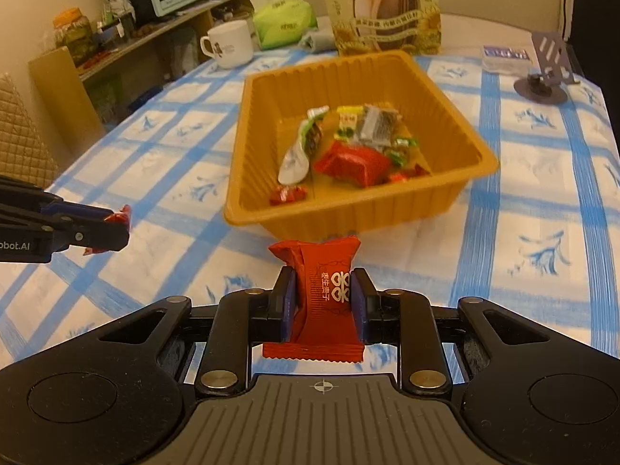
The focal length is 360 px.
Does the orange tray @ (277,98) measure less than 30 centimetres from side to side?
yes
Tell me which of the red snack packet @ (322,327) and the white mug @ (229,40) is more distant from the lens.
the white mug
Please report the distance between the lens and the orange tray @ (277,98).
46.1 centimetres
